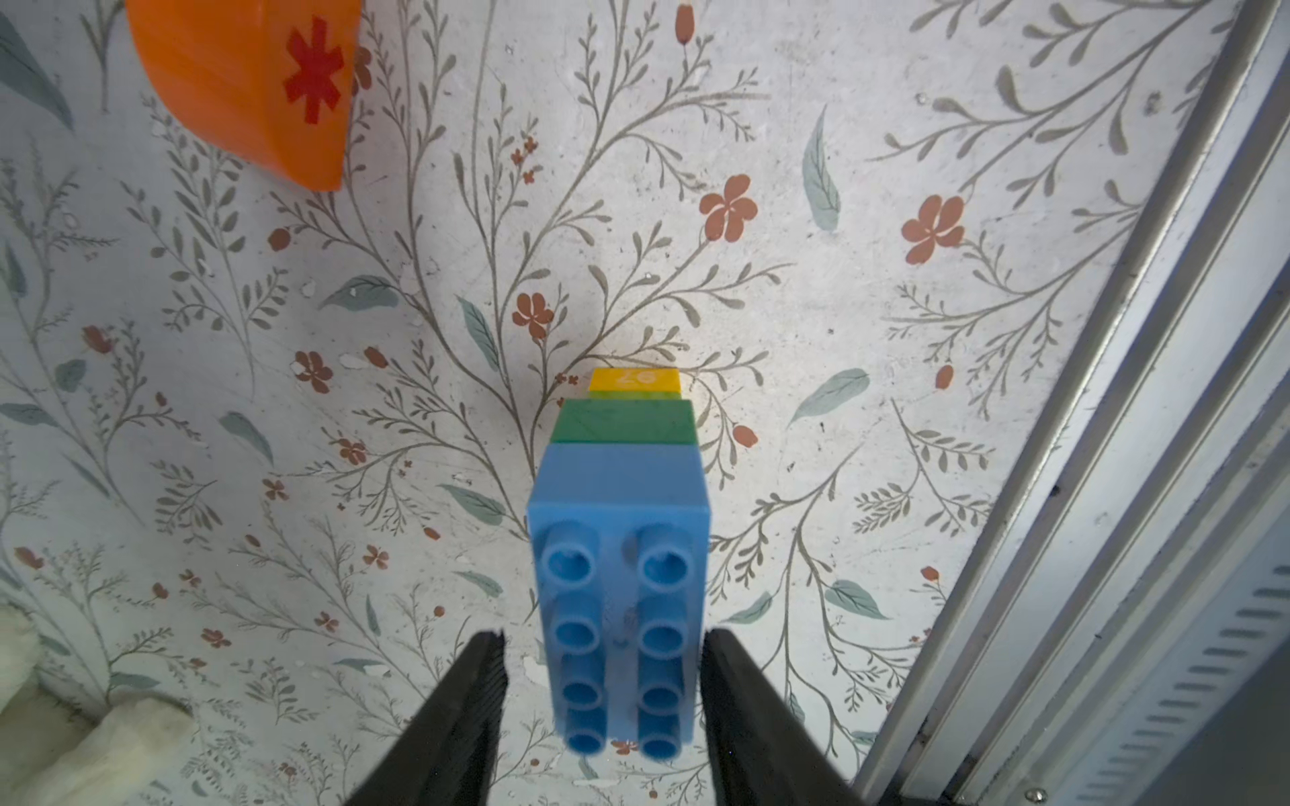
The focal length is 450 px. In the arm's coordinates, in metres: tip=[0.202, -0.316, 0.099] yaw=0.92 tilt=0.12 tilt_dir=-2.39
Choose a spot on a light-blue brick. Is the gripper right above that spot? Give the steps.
Light-blue brick: pixel (642, 616)
Spot straight below the gripper: (614, 654)
Gap right in the image ≈ 0.006 m
Gap up in the image ≈ 0.016 m
Image right, in the arm's axes = (cos(yaw), sin(yaw)) = (cos(0.92), sin(0.92)) = (0.606, 0.796)
Image up, in the arm's axes = (-sin(yaw), cos(yaw)) = (-0.796, 0.606)
Move = gap right × image right + gap up × image up = 0.006 × (0.606, 0.796) + 0.016 × (-0.796, 0.606) = (-0.009, 0.014) m
New position = tip + move = (0.202, -0.316) + (-0.009, 0.014) = (0.193, -0.302) m
Length of the move = √((-0.009)² + 0.014²) = 0.017 m
Lined up (within 0.02 m)? 0.017 < 0.02, so yes
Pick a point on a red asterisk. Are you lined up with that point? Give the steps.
Red asterisk: pixel (320, 62)
Spot straight below the gripper: (614, 654)
Gap right in the image ≈ -0.087 m
Gap up in the image ≈ 0.111 m
Image right, in the arm's axes = (cos(yaw), sin(yaw)) = (cos(0.92), sin(0.92)) = (0.606, 0.796)
Image up, in the arm's axes = (-sin(yaw), cos(yaw)) = (-0.796, 0.606)
Move = gap right × image right + gap up × image up = -0.087 × (0.606, 0.796) + 0.111 × (-0.796, 0.606) = (-0.141, -0.002) m
New position = tip + move = (0.202, -0.316) + (-0.141, -0.002) = (0.061, -0.318) m
Length of the move = √((-0.141)² + (-0.002)²) = 0.141 m
Lined up (within 0.02 m)? 0.141 ≥ 0.02, so no
